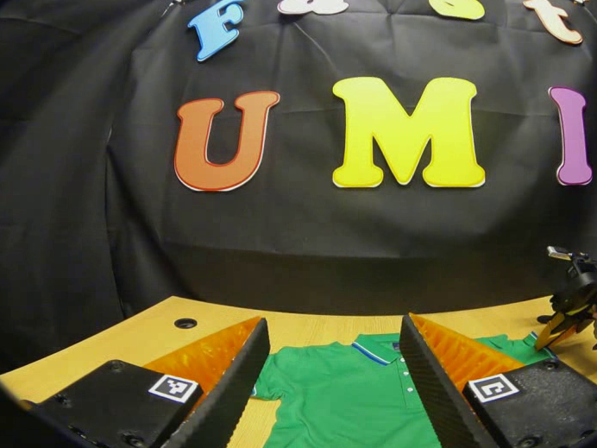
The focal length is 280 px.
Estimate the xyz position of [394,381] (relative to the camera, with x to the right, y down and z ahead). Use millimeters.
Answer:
(130, 272, 332)

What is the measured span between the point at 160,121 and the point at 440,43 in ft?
2.64

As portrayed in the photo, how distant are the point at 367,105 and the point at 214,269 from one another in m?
0.58

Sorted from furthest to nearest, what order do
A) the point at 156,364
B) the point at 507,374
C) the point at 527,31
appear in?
1. the point at 527,31
2. the point at 156,364
3. the point at 507,374

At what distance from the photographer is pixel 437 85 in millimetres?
505

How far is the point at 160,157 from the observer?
683 millimetres

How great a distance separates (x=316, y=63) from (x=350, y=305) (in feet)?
2.23

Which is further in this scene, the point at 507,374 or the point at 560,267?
the point at 560,267

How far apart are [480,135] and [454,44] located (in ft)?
1.02

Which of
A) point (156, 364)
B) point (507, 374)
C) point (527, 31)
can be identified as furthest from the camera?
point (527, 31)

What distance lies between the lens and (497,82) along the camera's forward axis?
0.46 metres

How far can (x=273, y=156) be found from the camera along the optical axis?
62.0 cm

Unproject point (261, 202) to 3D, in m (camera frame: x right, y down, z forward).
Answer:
(-0.085, -0.055, 0.630)

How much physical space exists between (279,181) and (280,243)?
0.16 meters

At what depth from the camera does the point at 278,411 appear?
0.29 metres

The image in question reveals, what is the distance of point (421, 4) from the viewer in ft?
1.60

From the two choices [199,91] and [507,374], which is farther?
[199,91]

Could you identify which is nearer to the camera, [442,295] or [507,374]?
[507,374]

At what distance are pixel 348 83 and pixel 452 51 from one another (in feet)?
1.00

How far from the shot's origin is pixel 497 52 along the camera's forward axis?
0.45 metres

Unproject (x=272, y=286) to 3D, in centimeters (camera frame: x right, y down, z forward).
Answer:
(-6.6, 16.8, 64.7)

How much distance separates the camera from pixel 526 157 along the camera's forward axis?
450 millimetres

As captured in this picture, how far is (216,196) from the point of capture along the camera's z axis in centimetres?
65.4
